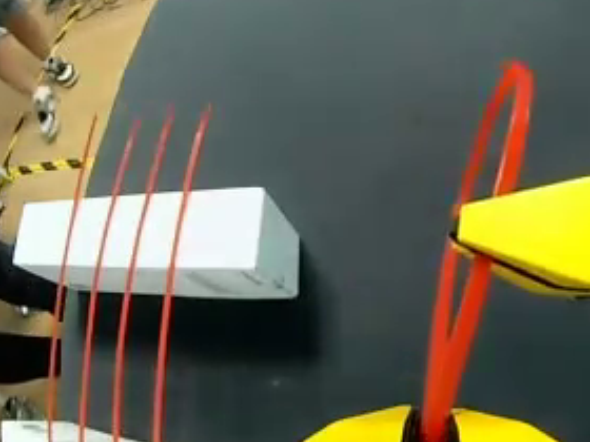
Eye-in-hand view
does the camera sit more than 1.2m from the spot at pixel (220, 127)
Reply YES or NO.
NO.
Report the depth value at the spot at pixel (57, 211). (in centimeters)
Roughly 39.0cm.
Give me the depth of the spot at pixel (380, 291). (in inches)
Roughly 15.5in.
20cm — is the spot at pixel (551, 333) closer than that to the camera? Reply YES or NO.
NO.
